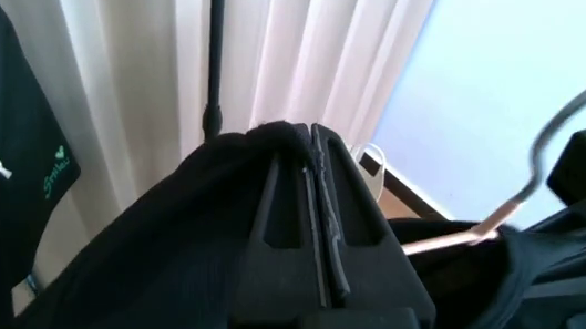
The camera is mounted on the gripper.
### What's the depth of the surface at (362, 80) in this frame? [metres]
1.361 metres

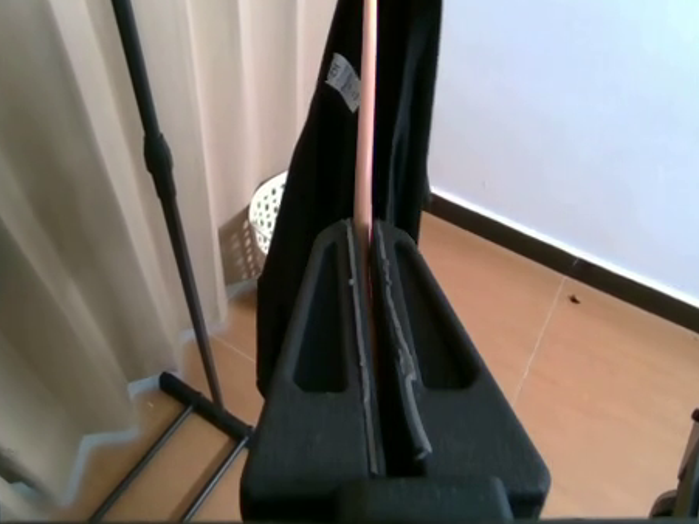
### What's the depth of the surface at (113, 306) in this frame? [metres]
1.052 metres

